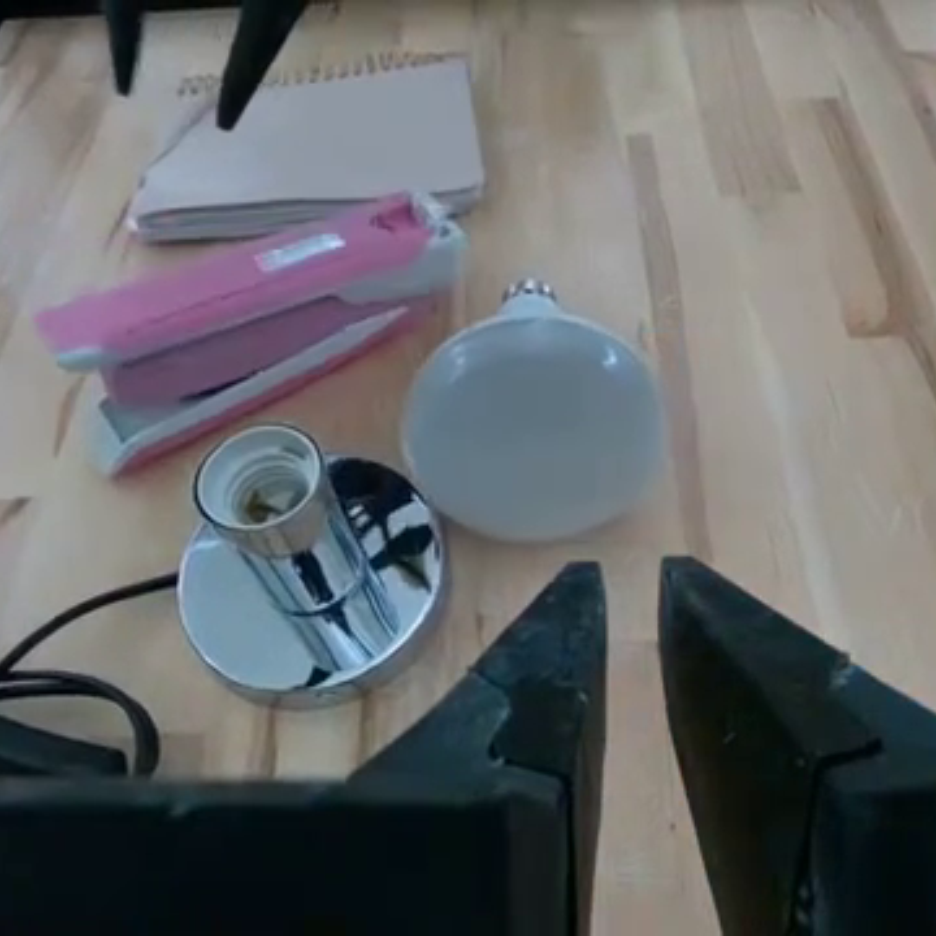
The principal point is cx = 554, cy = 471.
(1) Relative to the gripper's fingertips, what are the x, y and z of the pink stapler? Camera axes x forward, y left, z up; units inches.
Solution: (8.3, 4.7, 3.4)
(2) Tell me the coordinates of the frosted white lightbulb in the camera's frame of reference, where the axes are x forward, y left, z up, in inches.
Solution: (11.8, 0.2, 0.6)
